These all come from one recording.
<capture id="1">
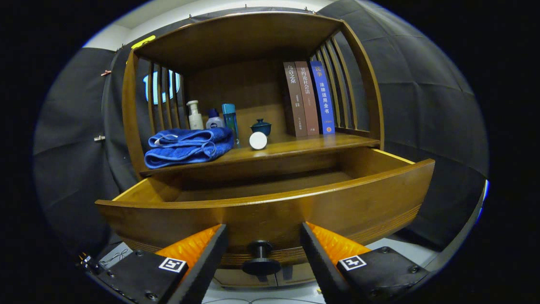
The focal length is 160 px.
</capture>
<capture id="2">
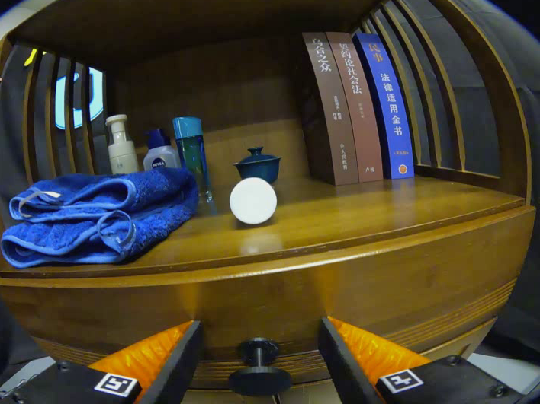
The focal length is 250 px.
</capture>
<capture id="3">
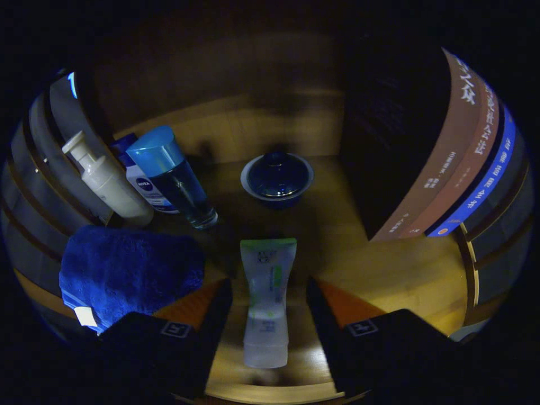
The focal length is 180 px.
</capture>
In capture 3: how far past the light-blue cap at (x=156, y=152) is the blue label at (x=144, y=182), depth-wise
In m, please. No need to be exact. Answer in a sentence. The difference in camera distance, the blue label at (x=144, y=182) minus the light-blue cap at (x=156, y=152), is 0.06 metres.
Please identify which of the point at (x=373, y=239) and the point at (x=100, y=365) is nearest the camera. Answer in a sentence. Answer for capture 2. The nearer to the camera, of the point at (x=373, y=239) and the point at (x=100, y=365), is the point at (x=100, y=365).
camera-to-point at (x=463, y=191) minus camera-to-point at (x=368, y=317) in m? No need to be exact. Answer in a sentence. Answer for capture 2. Along the depth axis, the point at (x=463, y=191) lies beyond the point at (x=368, y=317) by 0.07 metres.
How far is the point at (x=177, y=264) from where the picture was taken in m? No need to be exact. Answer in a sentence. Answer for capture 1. The point at (x=177, y=264) has a depth from the camera of 0.05 metres.
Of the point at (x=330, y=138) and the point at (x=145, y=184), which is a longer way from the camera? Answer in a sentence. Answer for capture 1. Between the point at (x=330, y=138) and the point at (x=145, y=184), the greater distance from the camera belongs to the point at (x=330, y=138).
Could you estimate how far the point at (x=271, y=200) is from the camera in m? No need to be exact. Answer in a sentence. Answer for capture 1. The camera sees the point at (x=271, y=200) at a depth of 0.13 metres.
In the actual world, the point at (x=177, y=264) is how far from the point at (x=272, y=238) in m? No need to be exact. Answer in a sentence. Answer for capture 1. Measured in 3D, the distance from the point at (x=177, y=264) to the point at (x=272, y=238) is 0.10 metres.
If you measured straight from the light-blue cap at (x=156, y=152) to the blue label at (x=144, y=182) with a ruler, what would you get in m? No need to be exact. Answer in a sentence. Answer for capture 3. As the crow flies, the light-blue cap at (x=156, y=152) to the blue label at (x=144, y=182) is 0.09 metres.
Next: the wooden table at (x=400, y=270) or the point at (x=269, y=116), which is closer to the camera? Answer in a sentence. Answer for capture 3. In the depth comparison of the wooden table at (x=400, y=270) and the point at (x=269, y=116), the closer one is the wooden table at (x=400, y=270).
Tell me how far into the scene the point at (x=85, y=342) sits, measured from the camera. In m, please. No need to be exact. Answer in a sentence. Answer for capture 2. The point at (x=85, y=342) has a depth from the camera of 0.12 metres.
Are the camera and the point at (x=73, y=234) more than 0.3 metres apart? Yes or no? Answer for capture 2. No.
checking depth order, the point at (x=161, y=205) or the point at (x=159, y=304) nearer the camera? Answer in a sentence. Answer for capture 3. In the comparison between the point at (x=161, y=205) and the point at (x=159, y=304), the closer to the camera is the point at (x=159, y=304).
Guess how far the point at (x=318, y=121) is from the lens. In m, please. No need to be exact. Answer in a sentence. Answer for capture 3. From the lens, the point at (x=318, y=121) is about 0.22 metres away.
